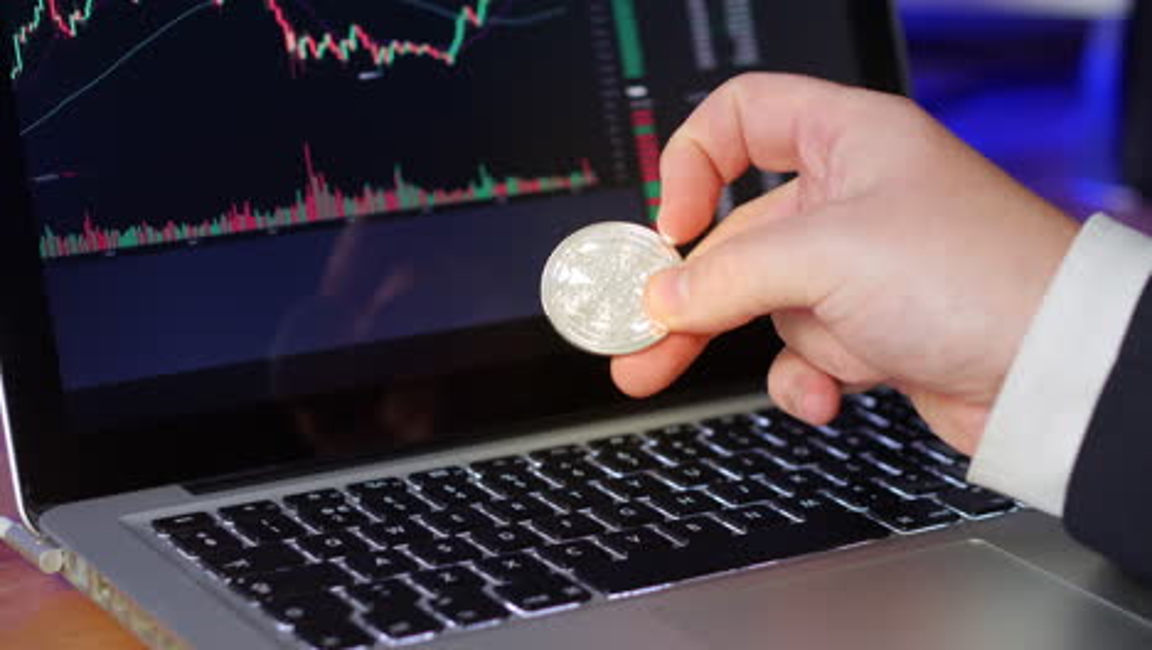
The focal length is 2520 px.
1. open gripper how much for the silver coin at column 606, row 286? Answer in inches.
Around 1.6 in
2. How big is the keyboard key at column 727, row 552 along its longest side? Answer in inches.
Around 3.3 in
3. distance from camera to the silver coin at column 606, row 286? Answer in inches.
Around 28.3 in
